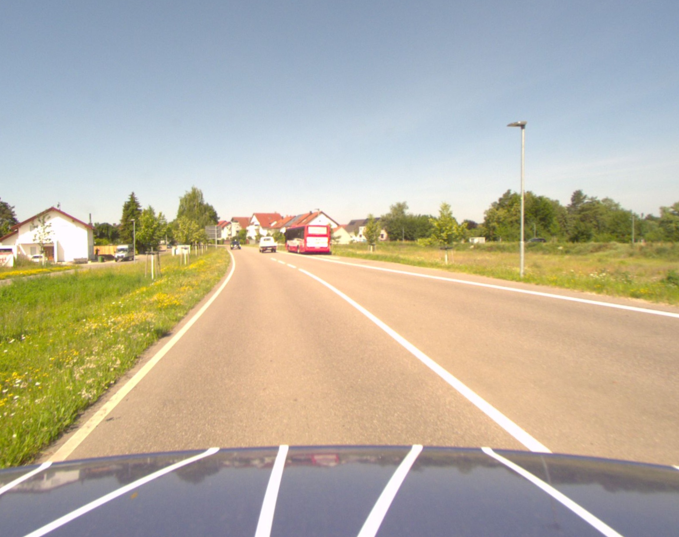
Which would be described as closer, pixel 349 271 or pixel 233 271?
pixel 349 271

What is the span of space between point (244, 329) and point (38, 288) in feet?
48.9

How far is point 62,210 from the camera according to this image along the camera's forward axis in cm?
5302

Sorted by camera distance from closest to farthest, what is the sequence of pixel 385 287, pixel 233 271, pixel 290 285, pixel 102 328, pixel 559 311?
pixel 102 328 → pixel 559 311 → pixel 385 287 → pixel 290 285 → pixel 233 271

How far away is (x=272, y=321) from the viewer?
8283 mm

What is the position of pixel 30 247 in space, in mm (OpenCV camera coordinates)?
(-45313, -2908, 51897)

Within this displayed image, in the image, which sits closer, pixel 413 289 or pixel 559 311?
pixel 559 311

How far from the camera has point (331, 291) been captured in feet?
41.1

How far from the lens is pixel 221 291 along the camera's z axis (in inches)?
530

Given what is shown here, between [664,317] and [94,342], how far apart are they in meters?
10.4

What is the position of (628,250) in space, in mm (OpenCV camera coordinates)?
(38015, -2655, 59096)

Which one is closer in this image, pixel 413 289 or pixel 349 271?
pixel 413 289

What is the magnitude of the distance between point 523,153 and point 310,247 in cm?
2596

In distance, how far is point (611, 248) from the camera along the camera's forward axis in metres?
61.2

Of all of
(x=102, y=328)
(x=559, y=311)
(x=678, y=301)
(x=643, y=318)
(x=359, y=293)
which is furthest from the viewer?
(x=359, y=293)

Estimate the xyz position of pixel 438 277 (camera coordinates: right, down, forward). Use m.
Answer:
(3.65, 0.32, 15.85)

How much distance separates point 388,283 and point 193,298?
22.0ft

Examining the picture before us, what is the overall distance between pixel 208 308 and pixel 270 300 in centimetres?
178

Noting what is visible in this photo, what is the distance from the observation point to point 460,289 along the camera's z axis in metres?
12.5

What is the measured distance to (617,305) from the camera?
9.50 m

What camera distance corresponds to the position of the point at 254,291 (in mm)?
13226

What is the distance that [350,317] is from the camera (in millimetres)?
8713

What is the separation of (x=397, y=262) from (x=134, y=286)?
51.9ft
